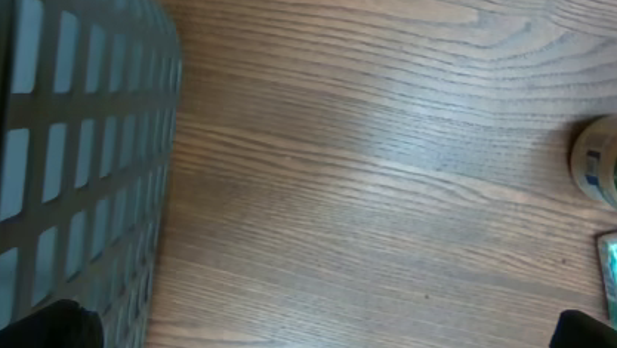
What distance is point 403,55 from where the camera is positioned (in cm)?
35.6

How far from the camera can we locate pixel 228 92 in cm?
36.7

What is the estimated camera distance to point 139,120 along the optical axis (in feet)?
0.857

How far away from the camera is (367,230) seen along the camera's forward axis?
14.86 inches

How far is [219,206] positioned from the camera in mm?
382

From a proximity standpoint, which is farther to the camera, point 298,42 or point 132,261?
point 298,42

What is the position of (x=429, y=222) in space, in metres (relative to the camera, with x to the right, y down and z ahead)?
(0.095, 0.038, 0.374)

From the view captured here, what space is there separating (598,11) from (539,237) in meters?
0.175

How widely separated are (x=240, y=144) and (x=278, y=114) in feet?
0.124

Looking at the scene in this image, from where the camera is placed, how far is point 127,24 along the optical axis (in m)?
0.216

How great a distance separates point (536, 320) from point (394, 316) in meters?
0.113

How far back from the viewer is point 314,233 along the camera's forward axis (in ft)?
1.248

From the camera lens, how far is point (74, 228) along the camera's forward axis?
18.1 cm

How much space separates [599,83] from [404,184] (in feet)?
0.537

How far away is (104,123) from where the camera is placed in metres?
0.199

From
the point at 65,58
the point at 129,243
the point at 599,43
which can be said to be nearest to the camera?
the point at 65,58

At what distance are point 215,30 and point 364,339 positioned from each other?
27.0cm

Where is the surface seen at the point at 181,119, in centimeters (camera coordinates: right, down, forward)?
(-9.8, -4.2, 37.2)

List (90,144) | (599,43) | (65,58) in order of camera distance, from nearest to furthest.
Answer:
(65,58), (90,144), (599,43)

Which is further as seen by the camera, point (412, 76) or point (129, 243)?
point (412, 76)

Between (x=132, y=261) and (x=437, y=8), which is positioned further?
(x=437, y=8)

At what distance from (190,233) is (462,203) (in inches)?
8.47

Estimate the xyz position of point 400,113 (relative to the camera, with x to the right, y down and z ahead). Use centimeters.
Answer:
(7.0, -4.6, 36.2)
